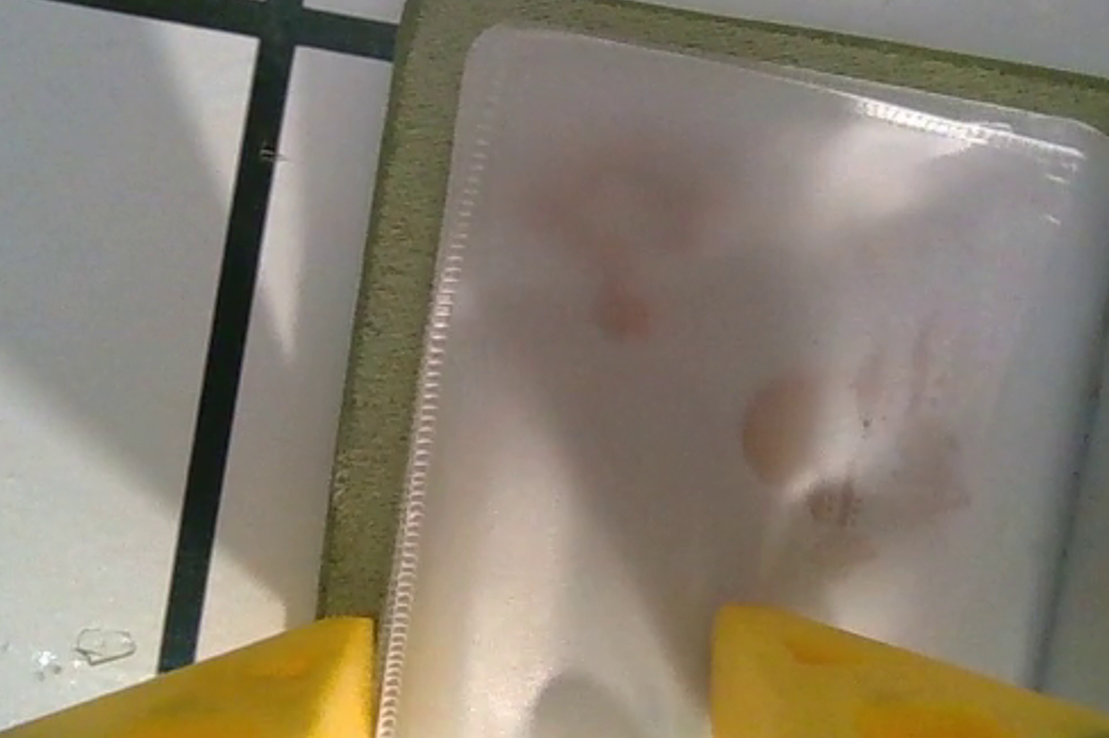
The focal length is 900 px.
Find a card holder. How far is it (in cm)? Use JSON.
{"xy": [753, 298], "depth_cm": 9.2}
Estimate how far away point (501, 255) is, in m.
0.09
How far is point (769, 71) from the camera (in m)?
0.09
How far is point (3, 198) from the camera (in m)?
0.10
